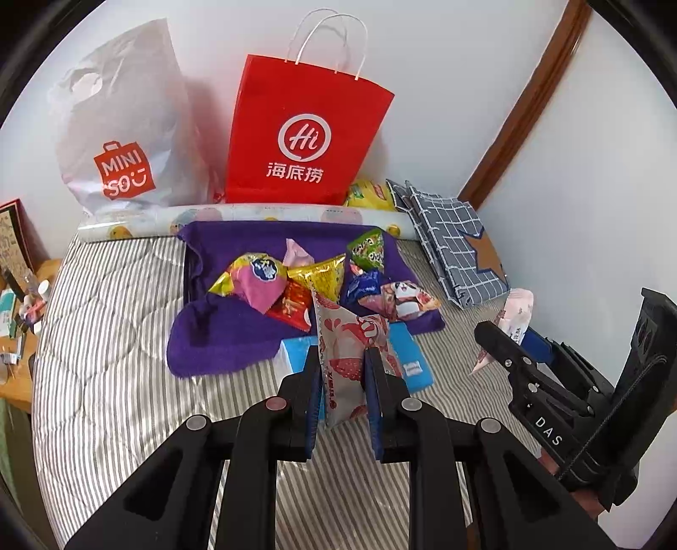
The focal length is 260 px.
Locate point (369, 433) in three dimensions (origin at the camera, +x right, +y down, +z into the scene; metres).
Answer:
(0.030, 0.164, 0.261)

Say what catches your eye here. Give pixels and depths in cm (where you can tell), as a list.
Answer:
- strawberry packet (345,368): 11.4 cm
- striped quilted cover (106,322)

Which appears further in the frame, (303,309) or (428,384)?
(303,309)

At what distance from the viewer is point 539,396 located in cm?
10.2

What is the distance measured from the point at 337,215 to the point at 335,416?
0.382 metres

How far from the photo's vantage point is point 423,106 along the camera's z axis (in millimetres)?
460

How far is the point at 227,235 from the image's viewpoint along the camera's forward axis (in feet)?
1.164

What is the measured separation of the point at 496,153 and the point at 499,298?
1.388ft

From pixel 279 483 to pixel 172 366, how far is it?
15.9cm

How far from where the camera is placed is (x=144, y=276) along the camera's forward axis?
280 mm

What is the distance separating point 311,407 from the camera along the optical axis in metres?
0.078

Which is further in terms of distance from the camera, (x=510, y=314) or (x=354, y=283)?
(x=354, y=283)

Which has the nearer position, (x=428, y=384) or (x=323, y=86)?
(x=428, y=384)

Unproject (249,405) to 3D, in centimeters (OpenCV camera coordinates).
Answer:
(-9.8, 12.3, 24.0)

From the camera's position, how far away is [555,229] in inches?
19.79

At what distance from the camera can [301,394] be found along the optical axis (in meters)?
0.082

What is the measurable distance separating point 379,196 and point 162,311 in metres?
0.479

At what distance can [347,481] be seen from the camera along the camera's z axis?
217 millimetres
